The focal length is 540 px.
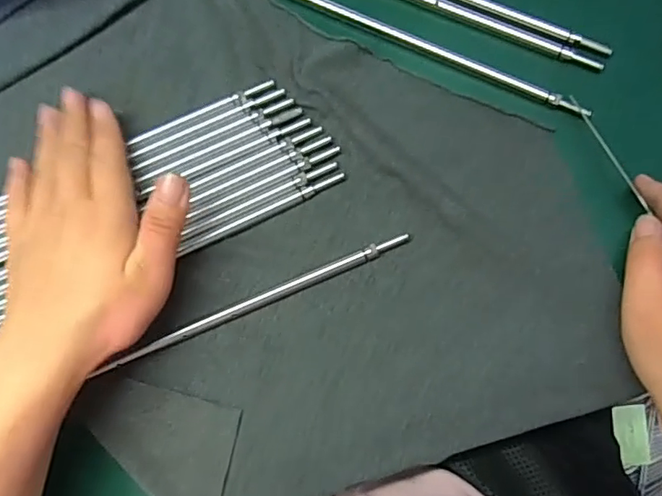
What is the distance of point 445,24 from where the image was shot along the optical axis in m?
0.33

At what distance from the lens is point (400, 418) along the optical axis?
294mm

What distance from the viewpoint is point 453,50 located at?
327 millimetres

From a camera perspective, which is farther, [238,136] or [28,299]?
[238,136]

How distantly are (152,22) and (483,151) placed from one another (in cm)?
22.4

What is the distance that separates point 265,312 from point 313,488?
10.0 cm

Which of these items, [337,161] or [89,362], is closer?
[89,362]

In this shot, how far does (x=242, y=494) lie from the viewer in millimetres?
302

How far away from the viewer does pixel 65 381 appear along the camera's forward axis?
27.3cm

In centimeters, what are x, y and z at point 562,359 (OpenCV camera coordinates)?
(12.8, 6.2, 28.2)

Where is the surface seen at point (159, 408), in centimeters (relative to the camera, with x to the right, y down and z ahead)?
(-9.4, 9.0, 31.8)

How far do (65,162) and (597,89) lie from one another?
0.31 metres

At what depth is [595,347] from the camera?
0.28m

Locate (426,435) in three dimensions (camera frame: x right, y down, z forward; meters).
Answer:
(0.053, 0.103, 0.290)

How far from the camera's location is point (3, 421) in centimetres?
26.2

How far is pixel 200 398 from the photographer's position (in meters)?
0.32

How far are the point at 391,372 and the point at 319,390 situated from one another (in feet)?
0.14

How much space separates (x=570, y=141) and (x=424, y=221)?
0.10 meters

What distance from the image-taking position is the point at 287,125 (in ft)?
1.10

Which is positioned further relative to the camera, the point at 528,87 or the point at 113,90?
the point at 113,90

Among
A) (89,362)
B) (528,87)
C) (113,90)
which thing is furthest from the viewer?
(113,90)

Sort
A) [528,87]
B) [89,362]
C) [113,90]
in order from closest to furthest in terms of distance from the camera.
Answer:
[89,362]
[528,87]
[113,90]

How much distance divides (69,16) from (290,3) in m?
0.14
